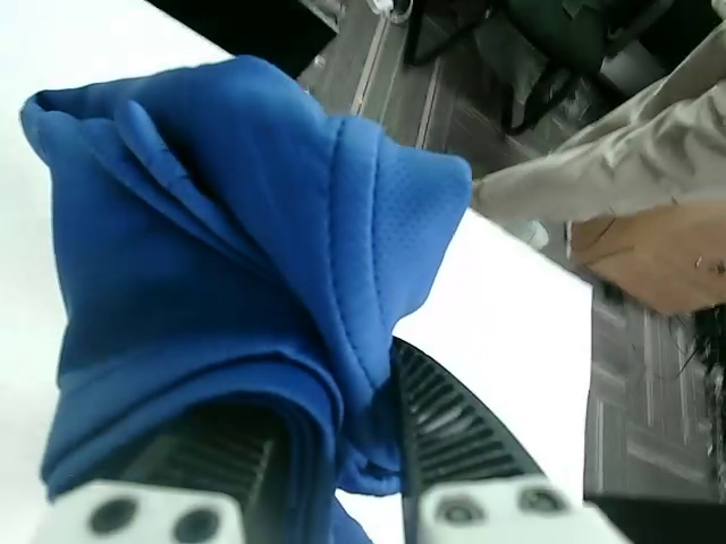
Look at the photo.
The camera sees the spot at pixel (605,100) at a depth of 2.398 m.
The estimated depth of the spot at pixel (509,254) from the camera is 0.543 m.
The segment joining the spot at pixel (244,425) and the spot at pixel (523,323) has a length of 0.462 m.
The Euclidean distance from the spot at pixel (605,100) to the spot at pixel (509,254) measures 2.221 m.
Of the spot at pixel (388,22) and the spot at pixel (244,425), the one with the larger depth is the spot at pixel (388,22).
